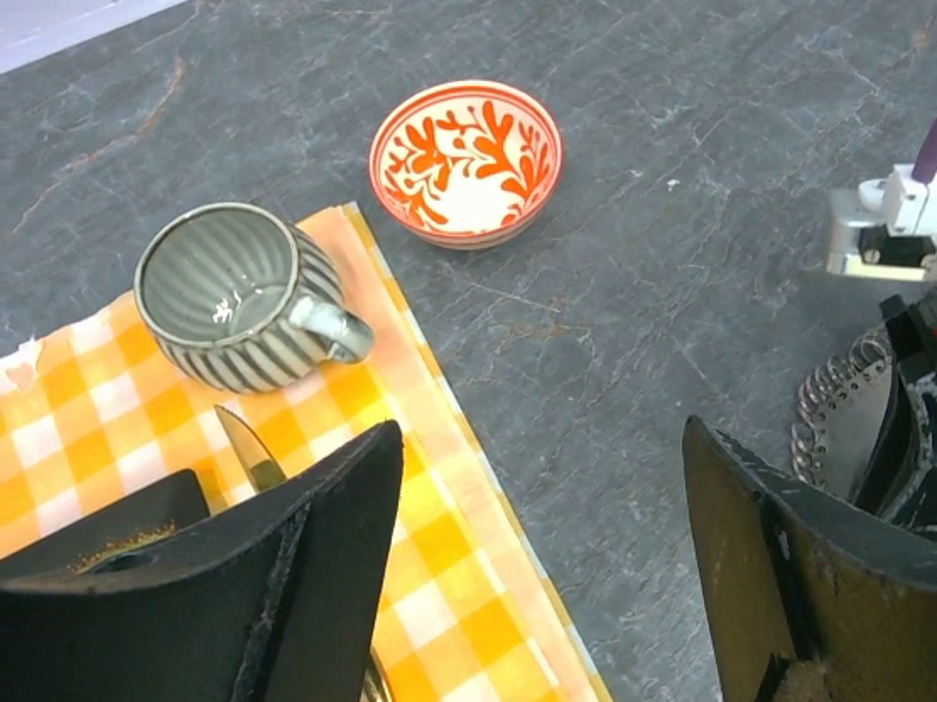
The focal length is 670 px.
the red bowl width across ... 0.112 m
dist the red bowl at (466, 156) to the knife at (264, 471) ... 0.233 m
